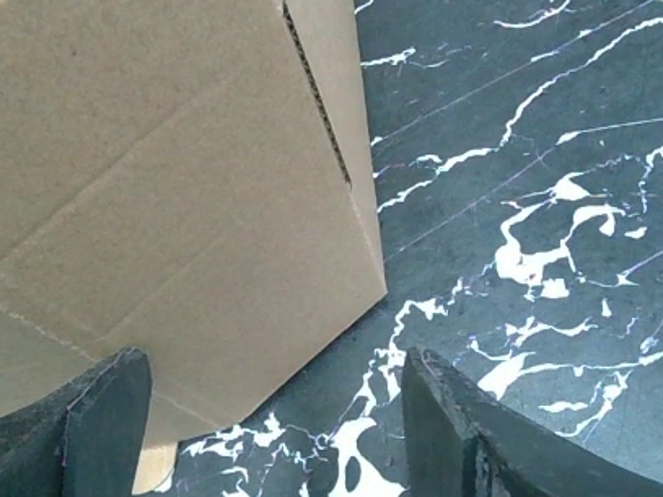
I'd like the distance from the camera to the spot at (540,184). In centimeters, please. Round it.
23 centimetres
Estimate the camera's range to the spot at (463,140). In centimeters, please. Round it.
24 centimetres
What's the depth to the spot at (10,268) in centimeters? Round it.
12 centimetres
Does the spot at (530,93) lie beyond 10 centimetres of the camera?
Yes
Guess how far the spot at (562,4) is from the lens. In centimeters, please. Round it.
26 centimetres
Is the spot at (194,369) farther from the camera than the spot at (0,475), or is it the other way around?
The spot at (194,369)
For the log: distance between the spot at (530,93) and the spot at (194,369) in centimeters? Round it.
15 centimetres
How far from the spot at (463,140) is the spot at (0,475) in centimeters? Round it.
19 centimetres
